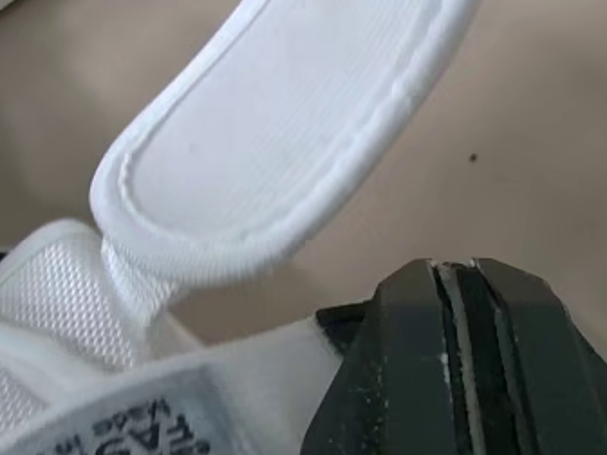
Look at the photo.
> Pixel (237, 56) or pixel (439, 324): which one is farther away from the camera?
Pixel (237, 56)
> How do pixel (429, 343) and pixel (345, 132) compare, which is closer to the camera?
Pixel (429, 343)
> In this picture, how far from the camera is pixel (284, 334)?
101 millimeters
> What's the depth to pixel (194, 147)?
112 millimeters
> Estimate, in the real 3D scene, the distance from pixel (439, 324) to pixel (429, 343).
3 millimeters
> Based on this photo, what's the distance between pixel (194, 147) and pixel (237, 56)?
18 millimeters
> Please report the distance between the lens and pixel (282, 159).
104 millimeters
